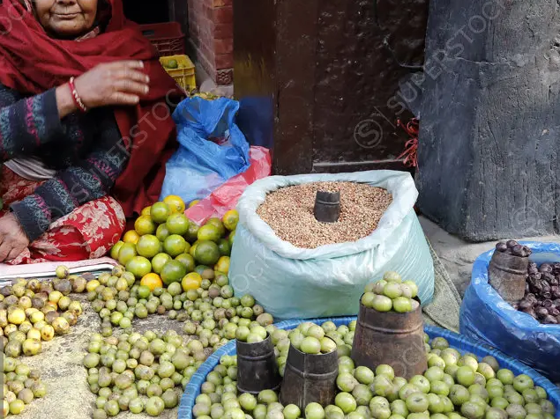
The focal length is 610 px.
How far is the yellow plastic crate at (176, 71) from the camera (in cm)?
475.4
